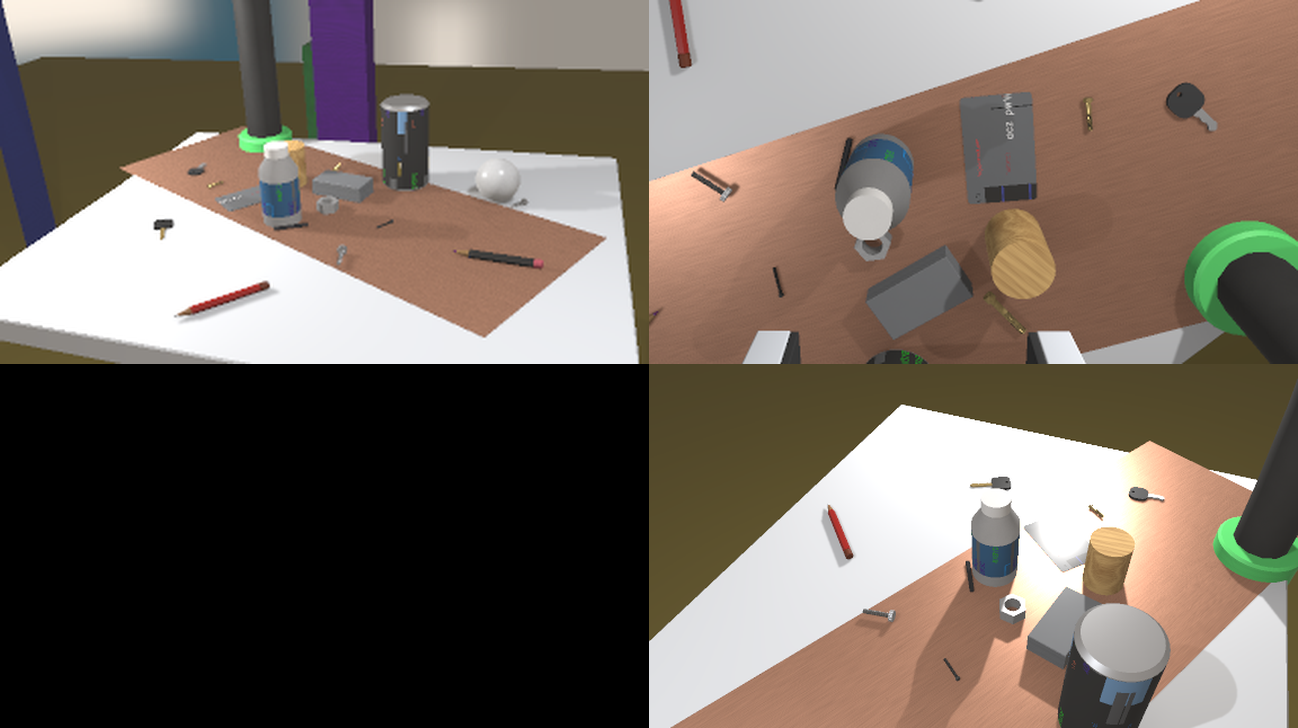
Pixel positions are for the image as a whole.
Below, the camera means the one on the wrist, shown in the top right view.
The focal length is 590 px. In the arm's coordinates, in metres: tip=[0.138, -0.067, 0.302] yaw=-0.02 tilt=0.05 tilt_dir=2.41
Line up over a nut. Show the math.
Nut: at (872, 251)
Spot straight below the gripper: (926, 114)
Error right in the image ≈ -0.043 m
Error up in the image ≈ -0.111 m
Image right, in the arm's axes = (cos(yaw), sin(yaw)) = (cos(-0.02), sin(-0.02)) = (1.000, -0.020)
Image up, in the arm's axes = (-sin(yaw), cos(yaw)) = (0.020, 1.000)
Move = error right × image right + error up × image up = -0.043 × (1.000, -0.020) + (-0.111) × (0.020, 1.000) = (-0.045, -0.110) m
Goal = tip + move = (0.138, -0.067) + (-0.045, -0.110) = (0.093, -0.177) m
Distance to move = √((-0.045)² + (-0.110)²) = 0.119 m
Lined up before moving (within 0.02 m)? 0.119 ≥ 0.02, so no
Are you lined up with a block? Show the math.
Block: at (919, 292)
Spot straight below the gripper: (926, 114)
Error right in the image ≈ -0.004 m
Error up in the image ≈ -0.137 m
Image right, in the arm's axes = (cos(yaw), sin(yaw)) = (cos(-0.02), sin(-0.02)) = (1.000, -0.020)
Image up, in the arm's axes = (-sin(yaw), cos(yaw)) = (0.020, 1.000)
Move = error right × image right + error up × image up = -0.004 × (1.000, -0.020) + (-0.137) × (0.020, 1.000) = (-0.007, -0.137) m
Goal = tip + move = (0.138, -0.067) + (-0.007, -0.137) = (0.131, -0.204) m
Distance to move = √((-0.007)² + (-0.137)²) = 0.137 m
Lined up (within 0.02 m)? 0.137 ≥ 0.02, so no
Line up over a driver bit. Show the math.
Driver bit: at (843, 159)
Spot straight below the gripper: (926, 114)
Error right in the image ≈ -0.064 m
Error up in the image ≈ -0.034 m
Image right, in the arm's axes = (cos(yaw), sin(yaw)) = (cos(-0.02), sin(-0.02)) = (1.000, -0.020)
Image up, in the arm's axes = (-sin(yaw), cos(yaw)) = (0.020, 1.000)
Move = error right × image right + error up × image up = -0.064 × (1.000, -0.020) + (-0.034) × (0.020, 1.000) = (-0.065, -0.033) m
Goal = tip + move = (0.138, -0.067) + (-0.065, -0.033) = (0.073, -0.100) m
Distance to move = √((-0.065)² + (-0.033)²) = 0.073 m
Lined up before moving (within 0.02 m)? 0.073 ≥ 0.02, so no
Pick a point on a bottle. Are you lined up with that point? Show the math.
Bottle: at (875, 186)
Spot straight below the gripper: (926, 114)
Error right in the image ≈ -0.031 m
Error up in the image ≈ -0.025 m
Image right, in the arm's axes = (cos(yaw), sin(yaw)) = (cos(-0.02), sin(-0.02)) = (1.000, -0.020)
Image up, in the arm's axes = (-sin(yaw), cos(yaw)) = (0.020, 1.000)
Move = error right × image right + error up × image up = -0.031 × (1.000, -0.020) + (-0.025) × (0.020, 1.000) = (-0.032, -0.024) m
Goal = tip + move = (0.138, -0.067) + (-0.032, -0.024) = (0.106, -0.091) m
Distance to move = √((-0.032)² + (-0.024)²) = 0.040 m
Lined up (within 0.02 m)? 0.040 ≥ 0.02, so no
